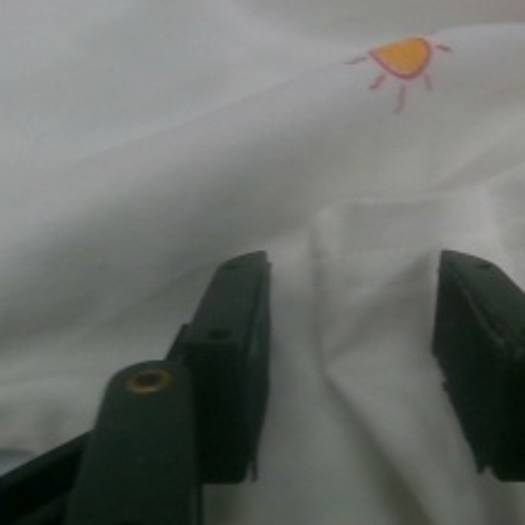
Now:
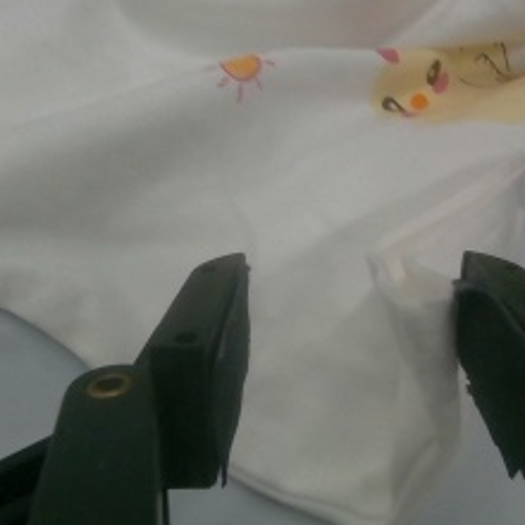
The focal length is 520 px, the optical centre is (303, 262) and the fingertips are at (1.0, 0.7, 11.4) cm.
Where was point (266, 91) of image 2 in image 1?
[435, 93]
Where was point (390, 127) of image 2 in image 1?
out of view
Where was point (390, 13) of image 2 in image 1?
out of view
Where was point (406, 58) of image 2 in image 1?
out of view
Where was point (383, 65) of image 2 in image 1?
out of view
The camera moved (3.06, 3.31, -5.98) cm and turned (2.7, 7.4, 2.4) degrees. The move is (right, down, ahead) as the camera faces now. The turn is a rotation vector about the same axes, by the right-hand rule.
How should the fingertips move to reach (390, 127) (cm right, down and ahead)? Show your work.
In image 1: out of view, so can't triangulate
Depth ≈ 21.9 cm
Right of the camera = (x - centre x) × depth / focal length = (390 - 303) × 21.9 / 520 = 3.7 cm
Down from the camera = (y - centre y) × depth / focal length = (127 - 262) × 21.9 / 520 = -5.7 cm
Offset = (right, down, depth) - fingertips = (3.7, -5.7, 21.9) - (1.0, 0.7, 11.4) = (2.7, -6.4, 10.5) cm
Is that point where the fingertips would close? no
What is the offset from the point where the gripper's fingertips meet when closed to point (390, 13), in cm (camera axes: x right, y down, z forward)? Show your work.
In image 1: out of view, so can't triangulate
Depth ≈ 23.6 cm
Right of the camera = (x - centre x) × depth / focal length = (390 - 303) × 23.6 / 520 = 3.9 cm
Down from the camera = (y - centre y) × depth / focal length = (13 - 262) × 23.6 / 520 = -11.3 cm
Offset = (right, down, depth) - fingertips = (3.9, -11.3, 23.6) - (1.0, 0.7, 11.4) = (2.9, -12.0, 12.2) cm
Is that point where the fingertips would close? no
